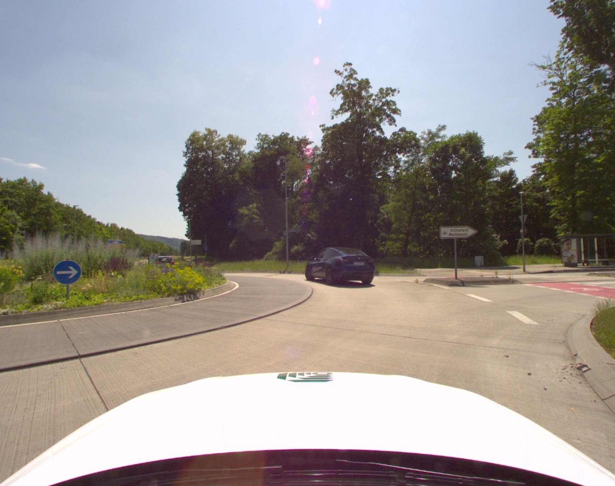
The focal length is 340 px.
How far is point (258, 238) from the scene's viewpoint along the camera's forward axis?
158ft

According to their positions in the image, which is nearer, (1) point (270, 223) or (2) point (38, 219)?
(1) point (270, 223)

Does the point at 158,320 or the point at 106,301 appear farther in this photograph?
the point at 106,301

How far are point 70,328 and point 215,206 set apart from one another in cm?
5039

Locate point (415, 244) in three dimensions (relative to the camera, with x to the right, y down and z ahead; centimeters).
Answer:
(1053, 15, 3323)

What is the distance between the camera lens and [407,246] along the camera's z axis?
39.5 m

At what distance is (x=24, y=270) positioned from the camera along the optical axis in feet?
33.2

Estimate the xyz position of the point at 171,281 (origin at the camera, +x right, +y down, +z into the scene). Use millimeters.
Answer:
(-4017, 1116, 9847)

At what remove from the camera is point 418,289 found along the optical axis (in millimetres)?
12400

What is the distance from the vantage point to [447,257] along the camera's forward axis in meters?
32.9

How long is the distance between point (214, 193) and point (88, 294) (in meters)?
45.9

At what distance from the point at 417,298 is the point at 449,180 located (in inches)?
942

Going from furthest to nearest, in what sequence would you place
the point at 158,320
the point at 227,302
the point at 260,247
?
the point at 260,247, the point at 227,302, the point at 158,320

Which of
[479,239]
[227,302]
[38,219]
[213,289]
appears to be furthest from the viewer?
[38,219]

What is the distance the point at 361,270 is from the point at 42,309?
1007 cm

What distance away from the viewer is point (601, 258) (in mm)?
31311

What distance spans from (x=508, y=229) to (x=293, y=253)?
31.6 metres

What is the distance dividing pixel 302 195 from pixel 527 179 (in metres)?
33.9

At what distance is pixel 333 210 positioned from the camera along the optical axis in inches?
1470

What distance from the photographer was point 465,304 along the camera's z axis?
9.30m

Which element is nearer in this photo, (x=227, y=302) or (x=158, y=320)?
(x=158, y=320)

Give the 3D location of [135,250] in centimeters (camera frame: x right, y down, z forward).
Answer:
(-786, 34, 1522)

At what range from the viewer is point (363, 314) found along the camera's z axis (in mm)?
7638
